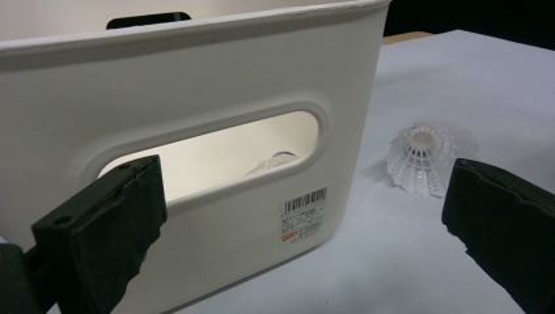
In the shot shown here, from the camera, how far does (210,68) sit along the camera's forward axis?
0.09 metres

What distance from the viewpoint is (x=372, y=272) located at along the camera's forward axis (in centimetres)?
17.9

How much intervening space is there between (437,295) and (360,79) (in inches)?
5.32

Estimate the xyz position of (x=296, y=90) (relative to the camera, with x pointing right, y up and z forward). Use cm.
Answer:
(0.8, 2.7, 11.4)

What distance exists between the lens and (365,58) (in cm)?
12.3

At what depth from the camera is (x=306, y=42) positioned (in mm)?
104

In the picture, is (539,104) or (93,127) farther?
(539,104)

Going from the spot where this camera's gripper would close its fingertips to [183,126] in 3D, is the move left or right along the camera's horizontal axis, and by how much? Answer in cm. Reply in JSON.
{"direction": "left", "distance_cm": 4.3}

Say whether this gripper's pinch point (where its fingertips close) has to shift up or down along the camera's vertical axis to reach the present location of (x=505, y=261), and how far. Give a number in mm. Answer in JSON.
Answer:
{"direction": "down", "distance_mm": 24}

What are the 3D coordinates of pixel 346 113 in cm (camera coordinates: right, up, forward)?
(3.3, 2.1, 13.5)

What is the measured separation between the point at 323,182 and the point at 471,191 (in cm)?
8.7

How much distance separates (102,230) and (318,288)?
142 millimetres

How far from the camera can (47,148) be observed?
0.09 meters

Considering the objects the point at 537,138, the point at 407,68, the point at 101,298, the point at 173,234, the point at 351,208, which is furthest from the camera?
the point at 407,68

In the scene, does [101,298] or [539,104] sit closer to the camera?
[101,298]

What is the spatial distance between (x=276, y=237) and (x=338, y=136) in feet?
0.22

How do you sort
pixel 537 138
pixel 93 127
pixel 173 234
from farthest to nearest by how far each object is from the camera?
pixel 537 138, pixel 173 234, pixel 93 127

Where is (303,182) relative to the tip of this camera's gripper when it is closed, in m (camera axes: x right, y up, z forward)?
(0.003, -0.011, 0.037)

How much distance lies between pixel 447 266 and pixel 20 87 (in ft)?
0.73

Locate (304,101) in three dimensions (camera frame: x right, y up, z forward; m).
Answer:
(0.011, 0.023, 0.119)

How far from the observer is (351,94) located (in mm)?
131

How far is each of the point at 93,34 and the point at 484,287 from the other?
22.6 centimetres

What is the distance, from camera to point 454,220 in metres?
0.08

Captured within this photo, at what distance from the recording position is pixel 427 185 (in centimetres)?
23.7

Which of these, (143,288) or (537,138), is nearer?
(143,288)

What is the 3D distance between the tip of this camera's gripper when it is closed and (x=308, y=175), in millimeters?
37

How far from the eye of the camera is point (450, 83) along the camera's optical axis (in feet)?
1.33
